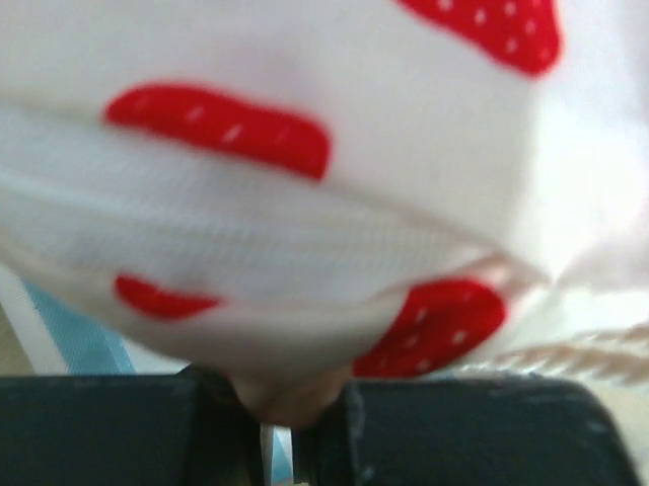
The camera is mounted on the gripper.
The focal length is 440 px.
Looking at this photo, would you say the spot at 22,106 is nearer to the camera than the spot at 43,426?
no
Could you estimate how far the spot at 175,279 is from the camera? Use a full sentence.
The camera is separated from the spot at 175,279 by 7.4 cm.
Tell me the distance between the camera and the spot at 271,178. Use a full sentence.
The distance from the camera to the spot at 271,178 is 7.7 cm.
